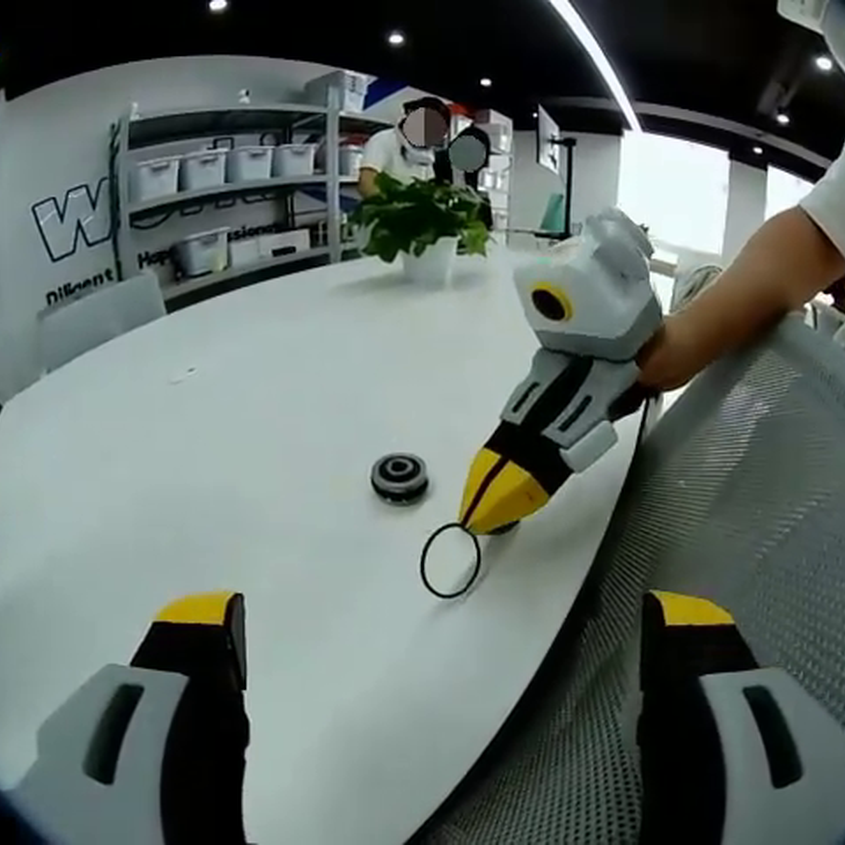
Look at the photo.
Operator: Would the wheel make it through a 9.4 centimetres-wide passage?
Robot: yes
